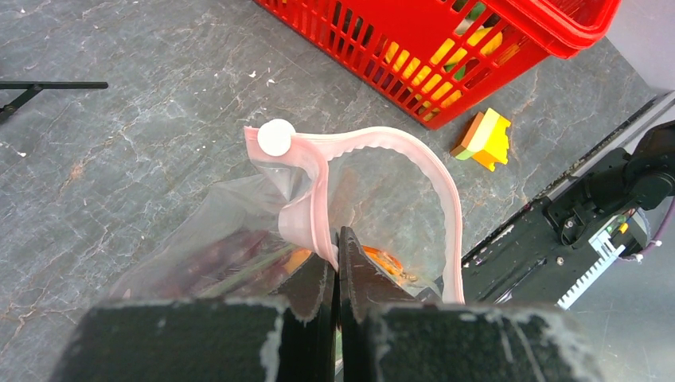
Which one is more in the foreground, the spot at column 591, row 138 or the spot at column 239, row 64? spot at column 239, row 64
What's the depth to the spot at column 407, row 185? In cm, please. Round it. Digits only. 45
Where along the depth axis is the spot at column 411, row 182, counting from the camera? In cm, please. Round it. Digits only. 45
what is distance of the spot at column 53, row 312 to the camera
In cm, please. Round it. Digits only. 33
Let me check the distance from the spot at column 591, row 138 to the spot at column 407, row 185. In cm, please. Round it. Digits only. 34
How far is the spot at column 41, row 316 from the spot at column 53, row 312? In cm, please. Round it. Digits only. 1
If I drew a straight line from the spot at column 411, row 182 to the spot at column 357, row 232, how long would it be? In cm, please. Round it. Digits only. 10
